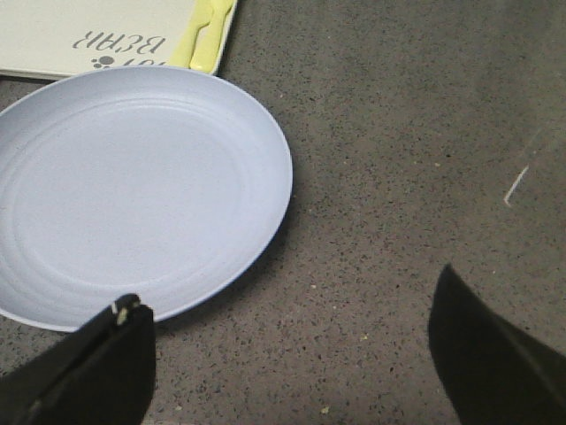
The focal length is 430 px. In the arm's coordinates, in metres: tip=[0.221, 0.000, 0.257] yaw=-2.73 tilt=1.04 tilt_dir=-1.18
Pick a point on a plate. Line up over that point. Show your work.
Plate: pixel (146, 176)
Spot straight below the gripper: below the image
Gap right in the image ≈ -0.101 m
Gap up in the image ≈ 0.175 m
Image right, in the arm's axes = (cos(yaw), sin(yaw)) = (cos(-2.73), sin(-2.73)) = (-0.916, -0.400)
Image up, in the arm's axes = (-sin(yaw), cos(yaw)) = (0.400, -0.916)
Move = gap right × image right + gap up × image up = -0.101 × (-0.916, -0.400) + 0.175 × (0.400, -0.916) = (0.163, -0.120) m
Goal = tip + move = (0.221, 0.000) + (0.163, -0.120) = (0.384, -0.120) m
Length of the move = √(0.163² + (-0.120)²) = 0.202 m
Lined up before the move (within 0.02 m)? 0.202 ≥ 0.02, so no
